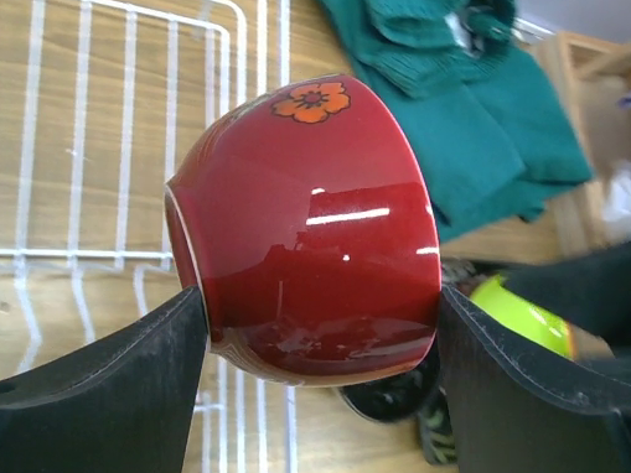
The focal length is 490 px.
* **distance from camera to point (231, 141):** 14.4 cm
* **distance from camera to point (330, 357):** 13.9 cm
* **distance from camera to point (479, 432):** 10.1 cm
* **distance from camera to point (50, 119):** 36.1 cm
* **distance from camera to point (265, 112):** 14.9 cm
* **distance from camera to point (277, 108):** 14.8 cm
